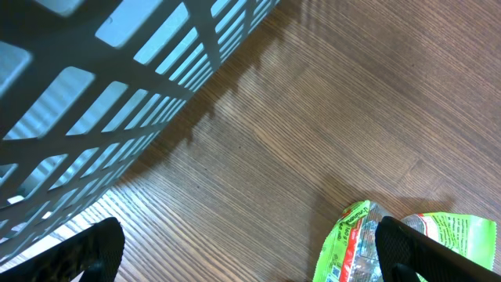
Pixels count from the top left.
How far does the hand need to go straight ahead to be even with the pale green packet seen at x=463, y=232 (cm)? 12.7 centimetres
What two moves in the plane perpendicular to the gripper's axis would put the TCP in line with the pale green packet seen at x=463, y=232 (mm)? Right: 225 millimetres / down: 131 millimetres
